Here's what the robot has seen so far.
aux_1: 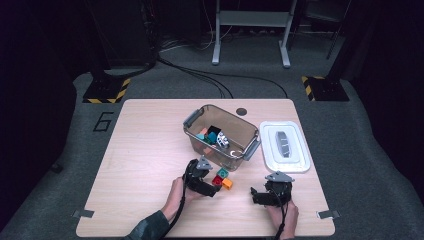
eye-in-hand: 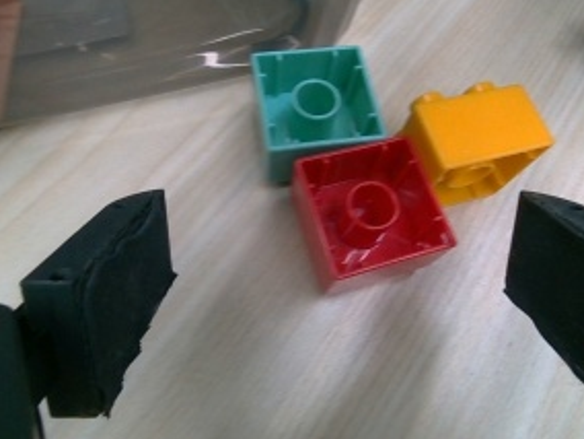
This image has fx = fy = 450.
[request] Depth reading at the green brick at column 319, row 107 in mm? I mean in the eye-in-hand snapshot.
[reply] ~130 mm
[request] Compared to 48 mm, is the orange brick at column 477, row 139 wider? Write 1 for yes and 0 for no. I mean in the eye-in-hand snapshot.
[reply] 0
